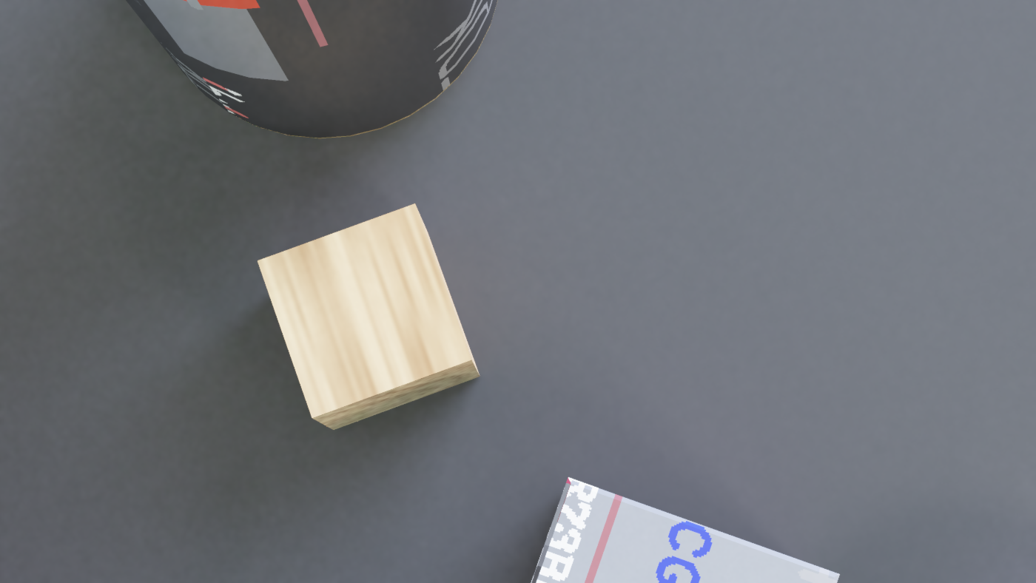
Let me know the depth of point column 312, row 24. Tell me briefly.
Roughly 27.5 centimeters from the viewpoint.
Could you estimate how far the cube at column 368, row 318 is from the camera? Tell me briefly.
The cube at column 368, row 318 sits about 31.5 centimeters away.
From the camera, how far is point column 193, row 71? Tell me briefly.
I'd say 32.0 centimeters.
